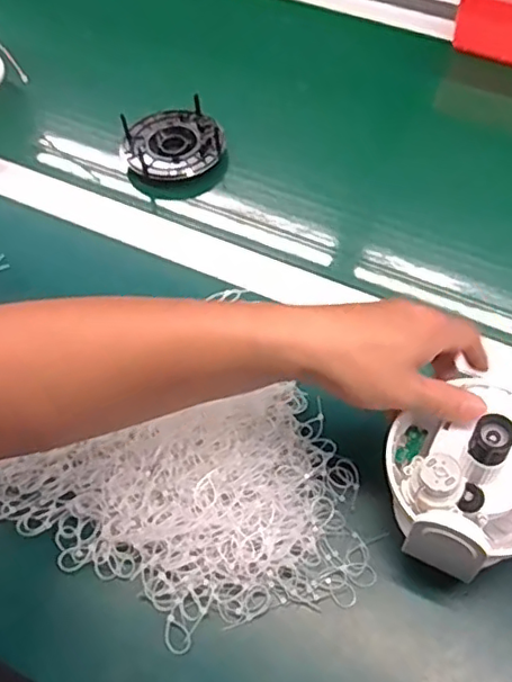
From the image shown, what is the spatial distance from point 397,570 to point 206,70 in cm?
68.3

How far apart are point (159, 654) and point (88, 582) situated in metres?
0.070

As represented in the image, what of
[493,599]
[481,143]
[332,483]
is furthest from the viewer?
[481,143]

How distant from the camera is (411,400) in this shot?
37.9 centimetres

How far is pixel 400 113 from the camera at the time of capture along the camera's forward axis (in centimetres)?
84.6

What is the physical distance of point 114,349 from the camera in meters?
0.358

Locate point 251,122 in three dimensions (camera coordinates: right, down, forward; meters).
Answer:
(-0.004, -0.292, 0.886)

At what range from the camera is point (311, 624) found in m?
0.406

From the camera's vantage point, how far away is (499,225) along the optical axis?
0.894m

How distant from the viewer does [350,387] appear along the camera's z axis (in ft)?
1.219

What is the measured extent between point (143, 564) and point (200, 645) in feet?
0.214

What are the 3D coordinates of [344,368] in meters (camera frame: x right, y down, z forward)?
(0.051, 0.016, 0.364)

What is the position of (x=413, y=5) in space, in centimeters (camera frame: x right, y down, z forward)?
(20.1, -42.3, 82.2)

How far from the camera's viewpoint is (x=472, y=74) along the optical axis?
2.553ft

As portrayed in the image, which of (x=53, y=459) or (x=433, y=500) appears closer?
(x=433, y=500)

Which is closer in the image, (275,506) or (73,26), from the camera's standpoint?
(275,506)

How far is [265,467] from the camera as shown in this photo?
445 mm

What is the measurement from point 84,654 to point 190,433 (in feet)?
0.514

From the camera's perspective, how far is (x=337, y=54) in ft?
2.702

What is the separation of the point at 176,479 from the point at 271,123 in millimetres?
593

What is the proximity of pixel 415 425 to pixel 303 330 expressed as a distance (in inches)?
4.50

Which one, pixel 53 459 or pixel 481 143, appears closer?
pixel 53 459

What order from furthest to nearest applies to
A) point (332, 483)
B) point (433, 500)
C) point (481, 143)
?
point (481, 143) → point (332, 483) → point (433, 500)
